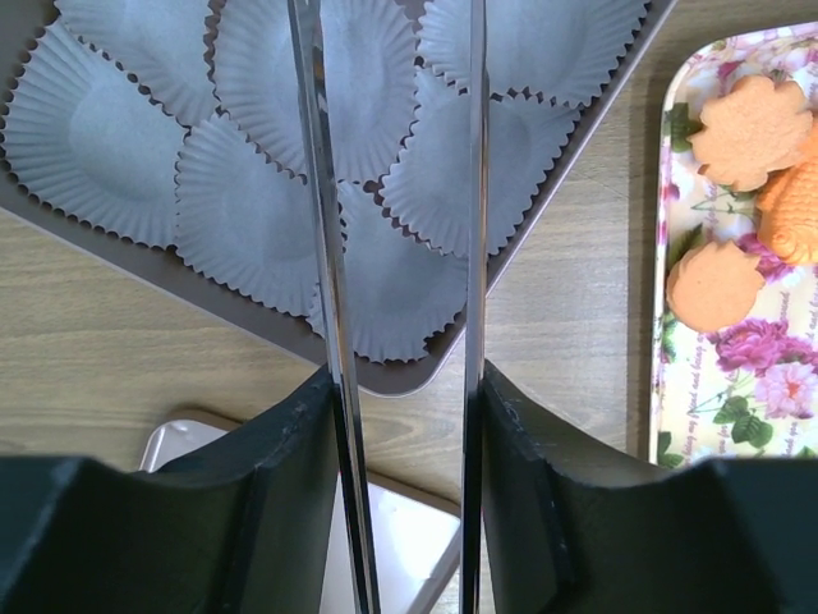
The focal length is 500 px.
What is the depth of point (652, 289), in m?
0.24
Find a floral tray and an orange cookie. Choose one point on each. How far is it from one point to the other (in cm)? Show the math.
Floral tray: pixel (734, 390), depth ≈ 25.1 cm
Orange cookie: pixel (750, 137), depth ≈ 19.7 cm
Offset in the image plane ≈ 11.3 cm
Depth offset = 25.1 − 19.7 = 5.4 cm
Distance = √(offset in the image plane² + depth offset²) = √(11.3² + 5.4²) = 12.5 cm
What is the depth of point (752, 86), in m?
0.19
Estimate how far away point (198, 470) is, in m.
0.07
